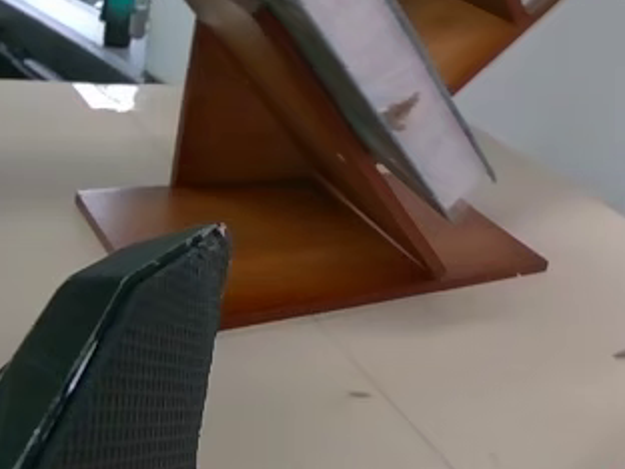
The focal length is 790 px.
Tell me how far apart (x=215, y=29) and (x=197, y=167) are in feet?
0.350

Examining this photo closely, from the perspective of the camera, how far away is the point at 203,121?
547 millimetres

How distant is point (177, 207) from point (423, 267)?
16.6 cm

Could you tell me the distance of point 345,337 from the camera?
1.486 feet

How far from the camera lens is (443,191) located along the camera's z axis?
38.4 cm

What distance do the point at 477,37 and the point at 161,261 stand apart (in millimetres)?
390

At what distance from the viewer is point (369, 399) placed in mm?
409

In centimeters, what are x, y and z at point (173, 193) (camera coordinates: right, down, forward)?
(-9.2, -2.9, 55.0)

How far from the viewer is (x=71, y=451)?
0.067 metres

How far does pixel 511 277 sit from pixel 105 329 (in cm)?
50.6

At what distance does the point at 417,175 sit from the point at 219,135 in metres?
0.216

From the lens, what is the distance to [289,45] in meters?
0.380

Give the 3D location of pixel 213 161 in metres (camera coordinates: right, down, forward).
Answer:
(-0.068, -0.052, 0.564)

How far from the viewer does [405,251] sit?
530mm

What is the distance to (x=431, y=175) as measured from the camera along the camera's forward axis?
1.236 ft

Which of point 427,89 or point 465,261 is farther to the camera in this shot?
point 465,261

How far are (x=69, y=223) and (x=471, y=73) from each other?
0.266 meters

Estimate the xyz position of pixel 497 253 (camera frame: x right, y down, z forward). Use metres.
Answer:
(0.135, 0.014, 0.566)

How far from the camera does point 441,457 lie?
377 mm
